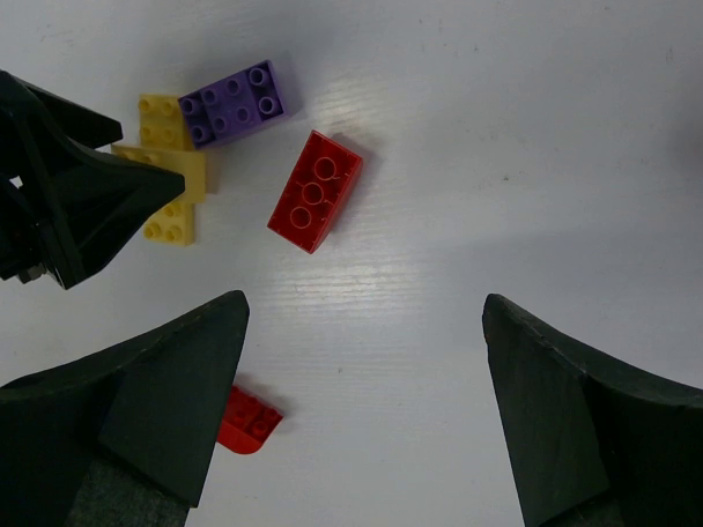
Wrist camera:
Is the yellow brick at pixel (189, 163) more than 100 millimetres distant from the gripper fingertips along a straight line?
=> yep
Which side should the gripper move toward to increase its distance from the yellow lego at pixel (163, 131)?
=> right
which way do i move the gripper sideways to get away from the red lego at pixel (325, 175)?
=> right
